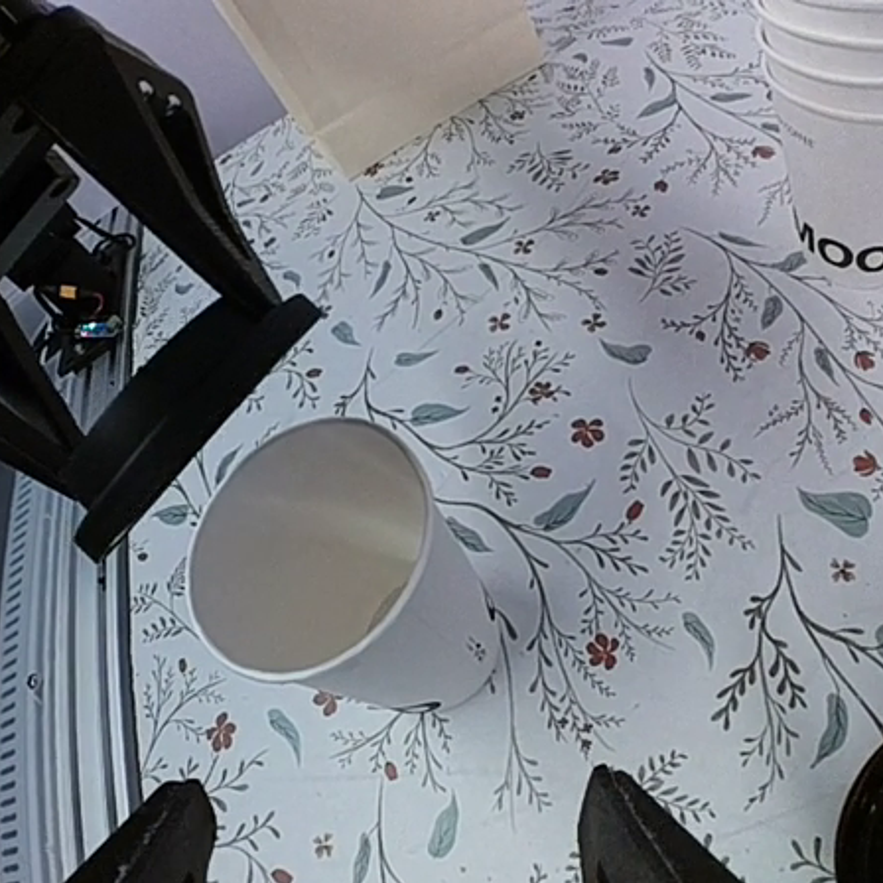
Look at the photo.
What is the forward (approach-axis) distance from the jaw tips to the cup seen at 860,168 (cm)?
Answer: 18 cm
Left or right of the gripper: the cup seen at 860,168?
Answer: right
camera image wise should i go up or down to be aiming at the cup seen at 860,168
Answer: up
